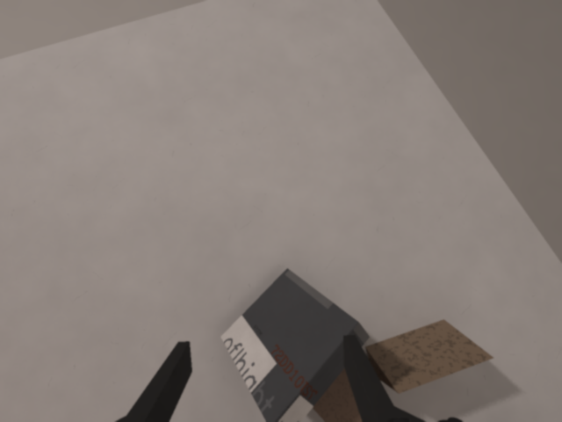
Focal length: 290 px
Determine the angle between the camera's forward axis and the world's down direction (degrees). 17°
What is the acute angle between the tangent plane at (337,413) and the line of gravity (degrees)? 90°
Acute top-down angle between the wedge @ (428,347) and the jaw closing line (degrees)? 14°
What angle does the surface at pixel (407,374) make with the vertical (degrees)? 29°
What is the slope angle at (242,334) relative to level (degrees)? 51°
